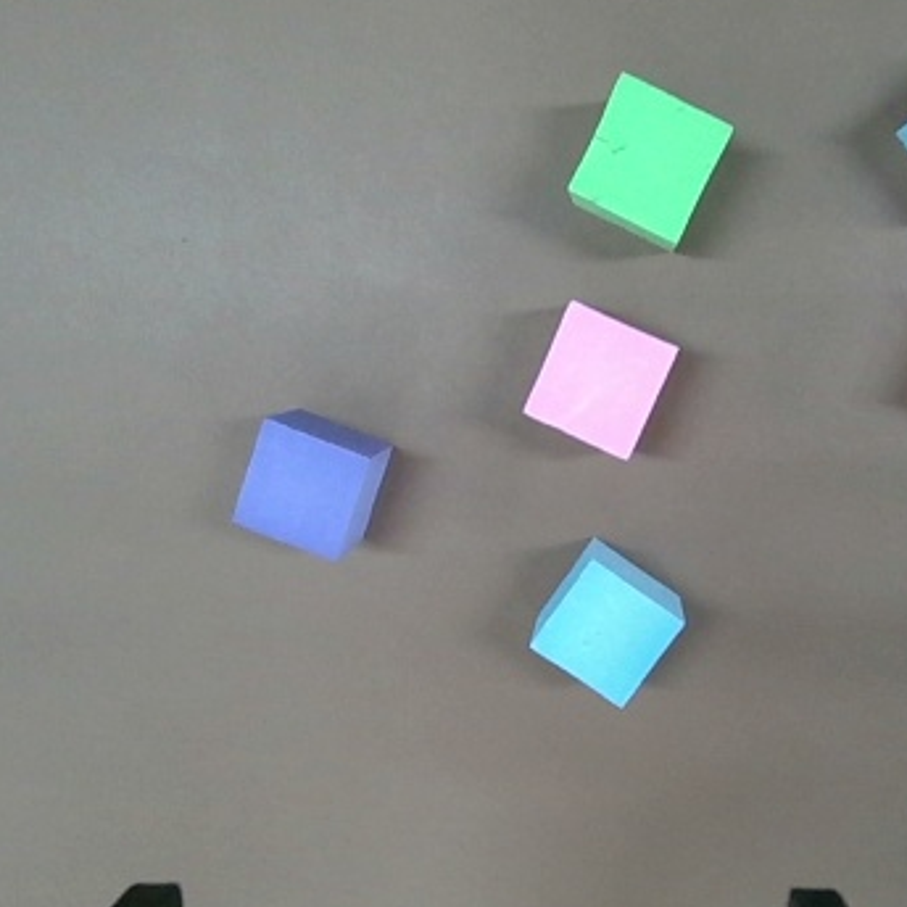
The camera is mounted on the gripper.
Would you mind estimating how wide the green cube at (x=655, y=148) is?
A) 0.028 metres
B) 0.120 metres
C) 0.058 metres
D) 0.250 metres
C

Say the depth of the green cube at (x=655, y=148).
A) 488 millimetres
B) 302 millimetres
A

